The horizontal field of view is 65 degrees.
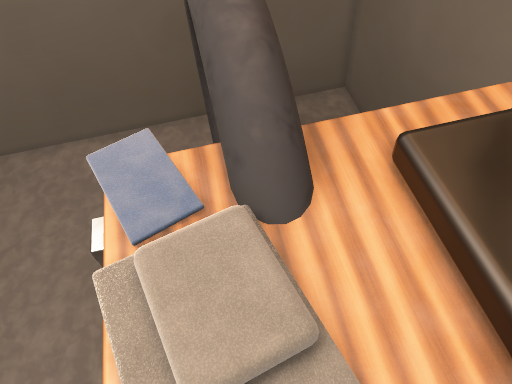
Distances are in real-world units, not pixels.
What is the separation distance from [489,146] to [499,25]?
56.2 cm

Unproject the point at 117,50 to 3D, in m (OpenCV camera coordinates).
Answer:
(-0.510, -0.521, 1.476)

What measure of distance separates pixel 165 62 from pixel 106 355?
4.409 feet

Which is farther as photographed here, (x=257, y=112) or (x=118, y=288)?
(x=257, y=112)

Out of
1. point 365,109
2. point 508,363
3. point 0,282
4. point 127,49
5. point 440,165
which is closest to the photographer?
point 508,363

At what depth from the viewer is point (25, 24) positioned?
133.5 cm

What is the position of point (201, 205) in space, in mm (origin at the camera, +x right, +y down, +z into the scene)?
(-69, 17, 508)

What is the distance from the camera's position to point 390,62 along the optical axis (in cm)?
138.3

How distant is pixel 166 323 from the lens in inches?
15.09

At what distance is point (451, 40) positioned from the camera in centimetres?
104.1

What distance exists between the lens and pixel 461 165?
46.1cm

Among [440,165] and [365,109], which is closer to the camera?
[440,165]

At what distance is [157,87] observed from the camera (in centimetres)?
163.5

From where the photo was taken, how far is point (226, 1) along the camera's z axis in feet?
1.701

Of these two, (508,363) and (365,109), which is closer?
(508,363)

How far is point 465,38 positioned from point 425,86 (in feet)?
0.742

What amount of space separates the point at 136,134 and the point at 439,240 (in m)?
0.435

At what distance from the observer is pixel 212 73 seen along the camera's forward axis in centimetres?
51.4

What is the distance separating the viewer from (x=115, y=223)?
1.670 ft

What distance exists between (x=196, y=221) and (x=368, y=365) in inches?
9.96

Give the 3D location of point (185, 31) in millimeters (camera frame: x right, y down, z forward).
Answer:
(-260, -592, 1479)

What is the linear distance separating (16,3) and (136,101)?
20.48 inches

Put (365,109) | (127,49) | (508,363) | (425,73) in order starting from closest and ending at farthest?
1. (508,363)
2. (425,73)
3. (127,49)
4. (365,109)
